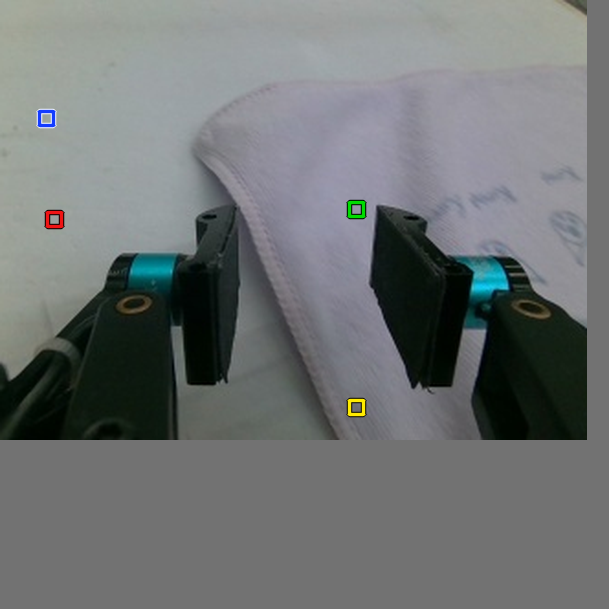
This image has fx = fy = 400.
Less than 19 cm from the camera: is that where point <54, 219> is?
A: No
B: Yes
B
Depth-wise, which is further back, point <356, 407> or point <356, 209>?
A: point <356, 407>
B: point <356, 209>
B
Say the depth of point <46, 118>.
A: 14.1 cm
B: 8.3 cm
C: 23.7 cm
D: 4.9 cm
A
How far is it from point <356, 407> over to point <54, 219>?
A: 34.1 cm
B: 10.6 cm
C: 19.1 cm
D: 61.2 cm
B
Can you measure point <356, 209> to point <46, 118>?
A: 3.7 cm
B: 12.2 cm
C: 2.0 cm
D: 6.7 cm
B
